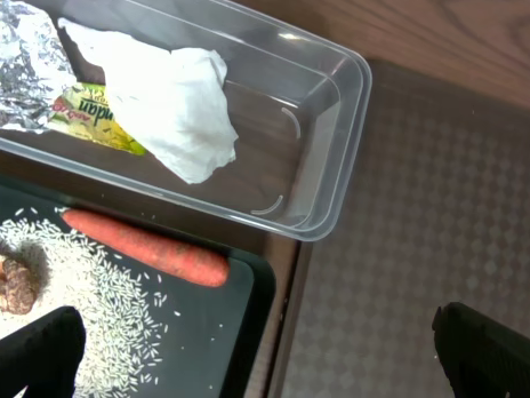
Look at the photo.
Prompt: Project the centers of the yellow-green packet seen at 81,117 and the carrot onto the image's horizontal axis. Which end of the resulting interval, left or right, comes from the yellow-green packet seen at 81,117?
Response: left

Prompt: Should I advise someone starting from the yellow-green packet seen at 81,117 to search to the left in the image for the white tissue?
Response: no

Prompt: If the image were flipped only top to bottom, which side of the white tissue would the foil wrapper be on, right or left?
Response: left

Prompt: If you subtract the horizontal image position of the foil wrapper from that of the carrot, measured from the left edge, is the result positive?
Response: yes

